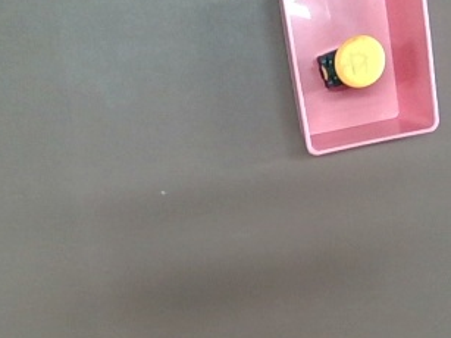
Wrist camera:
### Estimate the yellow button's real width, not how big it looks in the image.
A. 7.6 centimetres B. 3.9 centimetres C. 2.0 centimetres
B.

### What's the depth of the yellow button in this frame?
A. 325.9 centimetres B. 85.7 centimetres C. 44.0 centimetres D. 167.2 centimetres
C.

